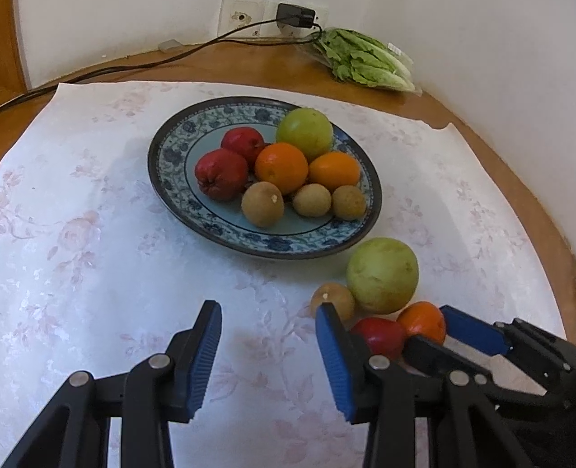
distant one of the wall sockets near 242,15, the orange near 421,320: wall sockets
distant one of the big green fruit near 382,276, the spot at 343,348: big green fruit near 382,276
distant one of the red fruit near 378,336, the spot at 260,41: spot at 260,41
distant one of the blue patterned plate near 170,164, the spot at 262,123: spot at 262,123
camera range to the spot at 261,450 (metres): 0.103
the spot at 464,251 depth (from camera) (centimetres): 22.7
